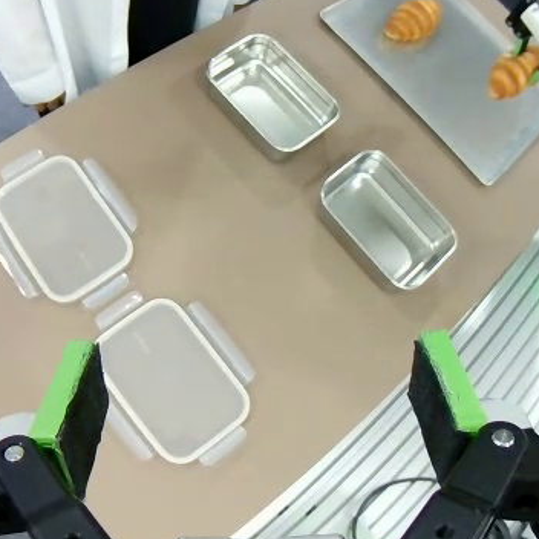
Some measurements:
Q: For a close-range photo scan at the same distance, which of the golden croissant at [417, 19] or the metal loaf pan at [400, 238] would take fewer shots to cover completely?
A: The golden croissant
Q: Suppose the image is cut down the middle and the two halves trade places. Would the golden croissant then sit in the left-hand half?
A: Yes
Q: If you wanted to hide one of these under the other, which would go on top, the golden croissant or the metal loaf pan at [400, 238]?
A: The metal loaf pan
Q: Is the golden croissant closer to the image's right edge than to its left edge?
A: Yes
